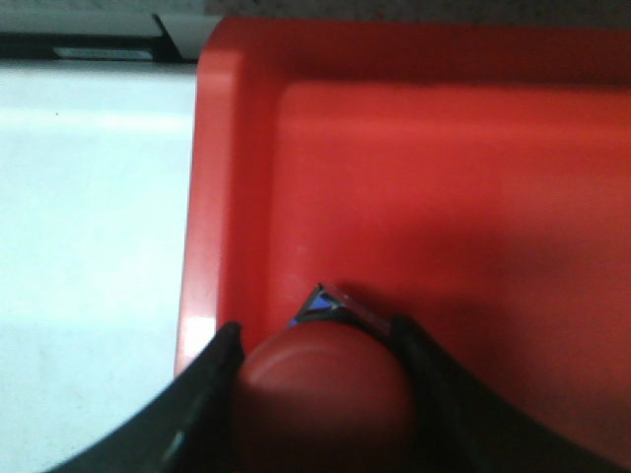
Depth reading at the point at <31, 356> in m?
Answer: 0.180
Depth reading at the point at <373, 318> in m?
Answer: 0.165
Depth reading at the point at <283, 428> in m?
Answer: 0.081
